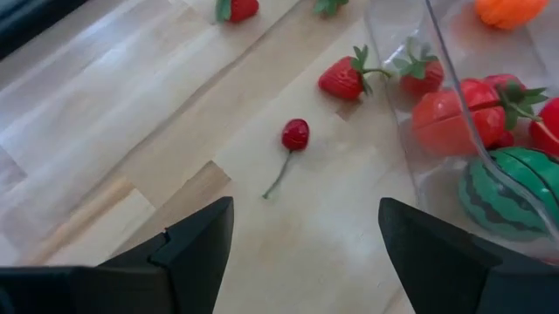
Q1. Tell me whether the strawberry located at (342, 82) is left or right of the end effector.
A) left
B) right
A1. B

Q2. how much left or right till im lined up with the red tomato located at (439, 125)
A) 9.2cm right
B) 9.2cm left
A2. A

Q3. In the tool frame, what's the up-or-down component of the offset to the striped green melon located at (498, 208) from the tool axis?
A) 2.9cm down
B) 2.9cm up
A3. A

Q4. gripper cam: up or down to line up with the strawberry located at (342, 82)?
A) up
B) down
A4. A

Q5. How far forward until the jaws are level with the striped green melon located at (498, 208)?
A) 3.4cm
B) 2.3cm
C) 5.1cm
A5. C

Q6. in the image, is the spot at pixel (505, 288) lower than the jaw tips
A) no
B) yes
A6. B

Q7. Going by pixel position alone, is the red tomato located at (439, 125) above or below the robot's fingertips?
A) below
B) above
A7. B

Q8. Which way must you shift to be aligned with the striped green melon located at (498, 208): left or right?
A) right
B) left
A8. A

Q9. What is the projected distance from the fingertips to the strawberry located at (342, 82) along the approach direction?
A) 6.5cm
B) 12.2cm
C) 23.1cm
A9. B

